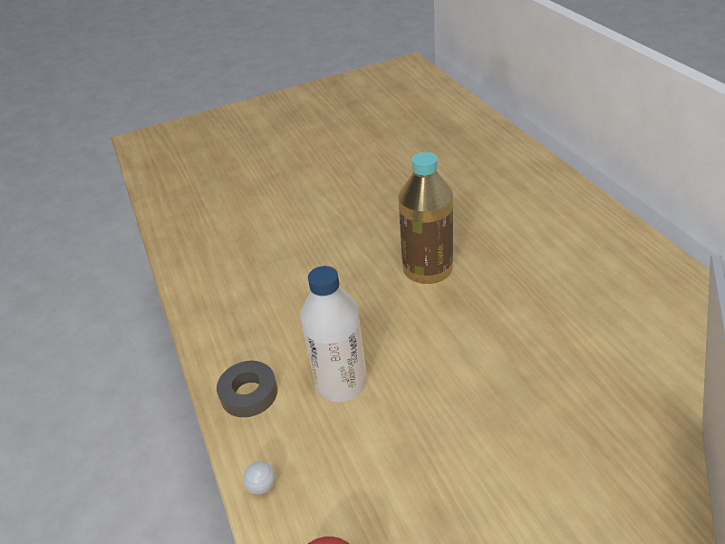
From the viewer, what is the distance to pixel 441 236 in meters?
0.814

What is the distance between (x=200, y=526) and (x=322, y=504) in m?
0.790

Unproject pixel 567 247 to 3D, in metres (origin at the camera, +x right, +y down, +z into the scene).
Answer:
(0.279, -0.034, 0.892)

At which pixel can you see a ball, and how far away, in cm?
(259, 478), 63.7 cm

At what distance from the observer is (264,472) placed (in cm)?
64.0

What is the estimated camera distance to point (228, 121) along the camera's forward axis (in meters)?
1.246

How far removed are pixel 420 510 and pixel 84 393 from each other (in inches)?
48.38

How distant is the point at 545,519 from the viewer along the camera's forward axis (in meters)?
0.610

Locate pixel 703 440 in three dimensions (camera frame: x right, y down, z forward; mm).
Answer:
(339, 167, 652)

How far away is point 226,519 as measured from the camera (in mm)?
1328

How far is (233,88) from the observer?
2803 millimetres

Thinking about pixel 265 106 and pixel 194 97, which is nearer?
pixel 265 106

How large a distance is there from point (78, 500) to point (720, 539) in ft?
4.141

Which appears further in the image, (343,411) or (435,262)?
(435,262)

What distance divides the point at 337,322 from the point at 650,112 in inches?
22.09

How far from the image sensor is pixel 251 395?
2.380 ft

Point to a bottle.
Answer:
(426, 222)

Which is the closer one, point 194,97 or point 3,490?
point 3,490

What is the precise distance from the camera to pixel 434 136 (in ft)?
3.734
